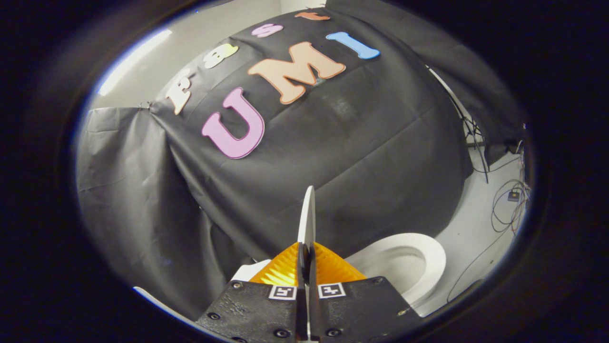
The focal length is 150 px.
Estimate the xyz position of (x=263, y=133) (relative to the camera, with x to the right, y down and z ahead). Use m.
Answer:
(-0.174, -0.184, 0.554)

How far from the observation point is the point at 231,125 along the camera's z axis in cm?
57.4

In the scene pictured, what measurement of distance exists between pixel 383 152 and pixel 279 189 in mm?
417

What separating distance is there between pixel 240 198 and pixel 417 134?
0.79 metres

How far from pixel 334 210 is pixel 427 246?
0.36 metres

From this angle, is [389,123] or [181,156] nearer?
[389,123]

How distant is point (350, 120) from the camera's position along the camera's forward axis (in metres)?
0.50

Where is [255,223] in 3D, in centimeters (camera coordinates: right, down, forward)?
(-22.5, 23.5, 58.7)

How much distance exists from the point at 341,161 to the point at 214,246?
60.5cm

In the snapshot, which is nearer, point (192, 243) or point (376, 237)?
point (192, 243)

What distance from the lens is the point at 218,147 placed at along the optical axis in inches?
23.61

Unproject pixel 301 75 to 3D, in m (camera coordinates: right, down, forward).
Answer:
(-0.030, -0.453, 0.485)

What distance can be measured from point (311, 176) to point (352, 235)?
309mm

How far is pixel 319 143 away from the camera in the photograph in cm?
52.8

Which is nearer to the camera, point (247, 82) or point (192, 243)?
point (192, 243)

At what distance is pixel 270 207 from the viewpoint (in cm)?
57.4

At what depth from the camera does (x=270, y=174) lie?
1.852ft

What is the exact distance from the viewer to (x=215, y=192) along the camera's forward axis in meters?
0.60

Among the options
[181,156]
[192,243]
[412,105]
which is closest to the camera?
[192,243]

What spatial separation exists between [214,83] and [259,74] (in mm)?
284

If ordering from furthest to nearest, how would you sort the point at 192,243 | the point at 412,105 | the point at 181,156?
the point at 181,156 → the point at 412,105 → the point at 192,243

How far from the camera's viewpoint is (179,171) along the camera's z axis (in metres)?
0.57

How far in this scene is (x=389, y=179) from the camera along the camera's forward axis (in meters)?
0.51
